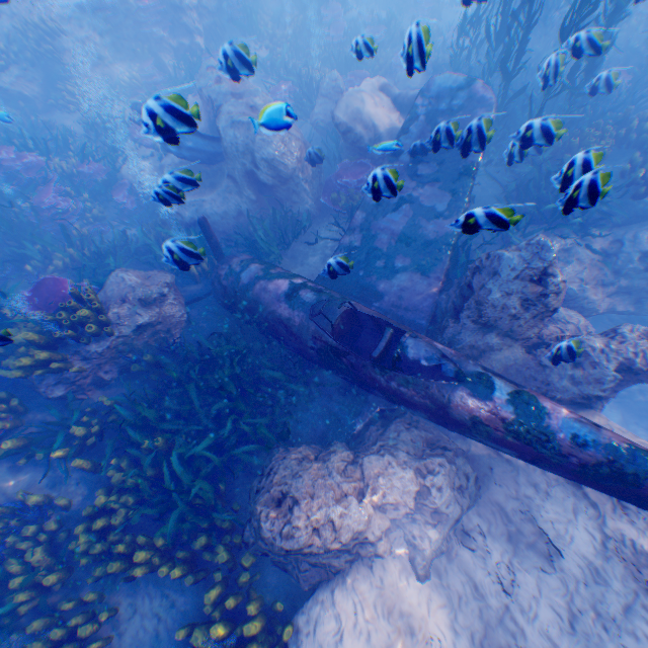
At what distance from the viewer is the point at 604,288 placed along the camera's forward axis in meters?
7.55

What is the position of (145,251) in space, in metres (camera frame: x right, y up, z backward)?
(-5.47, 2.22, -9.91)

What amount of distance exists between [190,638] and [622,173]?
1245cm

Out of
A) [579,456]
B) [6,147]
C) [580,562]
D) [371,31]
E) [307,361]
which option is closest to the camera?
[579,456]

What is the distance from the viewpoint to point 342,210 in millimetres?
8945

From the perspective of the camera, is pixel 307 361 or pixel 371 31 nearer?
pixel 307 361

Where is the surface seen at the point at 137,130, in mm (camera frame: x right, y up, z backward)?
(-6793, 7050, -11781)

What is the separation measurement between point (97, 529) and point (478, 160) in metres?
9.62

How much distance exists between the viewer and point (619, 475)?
346cm

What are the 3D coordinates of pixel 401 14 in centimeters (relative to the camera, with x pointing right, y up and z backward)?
(418, 1671, -1750)

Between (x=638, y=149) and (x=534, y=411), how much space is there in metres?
9.23

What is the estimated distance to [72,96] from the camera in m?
12.4

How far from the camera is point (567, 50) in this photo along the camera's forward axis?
4.93 m

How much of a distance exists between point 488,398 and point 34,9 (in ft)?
63.6

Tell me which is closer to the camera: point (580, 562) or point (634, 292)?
point (580, 562)

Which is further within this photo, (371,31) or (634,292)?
(371,31)

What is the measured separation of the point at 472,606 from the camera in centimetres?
407

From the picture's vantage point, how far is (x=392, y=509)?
4.22m

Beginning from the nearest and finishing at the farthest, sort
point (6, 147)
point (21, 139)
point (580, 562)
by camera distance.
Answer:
point (580, 562) → point (6, 147) → point (21, 139)

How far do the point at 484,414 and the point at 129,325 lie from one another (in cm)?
636

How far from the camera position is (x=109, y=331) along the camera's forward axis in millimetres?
5914

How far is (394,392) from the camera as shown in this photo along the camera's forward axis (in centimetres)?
489

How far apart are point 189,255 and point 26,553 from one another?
16.3 ft
